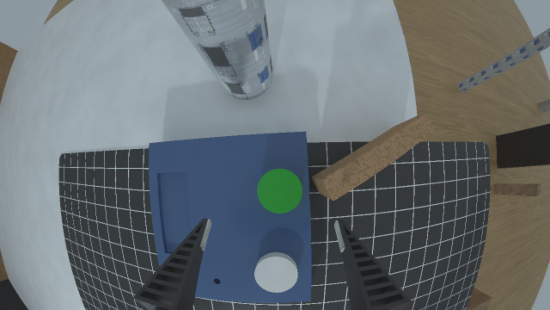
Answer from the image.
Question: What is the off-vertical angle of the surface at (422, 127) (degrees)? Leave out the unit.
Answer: 90

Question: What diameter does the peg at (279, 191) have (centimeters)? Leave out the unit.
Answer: 3.4

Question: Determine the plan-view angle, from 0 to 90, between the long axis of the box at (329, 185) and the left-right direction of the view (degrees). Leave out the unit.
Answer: 29

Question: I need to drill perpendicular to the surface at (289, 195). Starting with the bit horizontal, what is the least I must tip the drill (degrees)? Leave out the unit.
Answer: 90

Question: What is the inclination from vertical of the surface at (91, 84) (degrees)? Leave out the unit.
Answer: 90

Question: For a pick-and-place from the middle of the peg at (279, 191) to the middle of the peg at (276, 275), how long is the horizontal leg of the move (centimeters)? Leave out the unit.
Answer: 7.2

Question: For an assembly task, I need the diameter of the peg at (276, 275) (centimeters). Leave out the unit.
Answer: 3.6

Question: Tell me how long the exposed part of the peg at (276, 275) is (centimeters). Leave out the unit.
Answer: 0.9

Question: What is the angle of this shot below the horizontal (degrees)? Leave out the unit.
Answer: 84

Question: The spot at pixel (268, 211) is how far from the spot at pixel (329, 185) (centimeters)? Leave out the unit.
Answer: 5.9

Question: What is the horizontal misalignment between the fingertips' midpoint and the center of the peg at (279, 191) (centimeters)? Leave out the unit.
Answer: 1.7

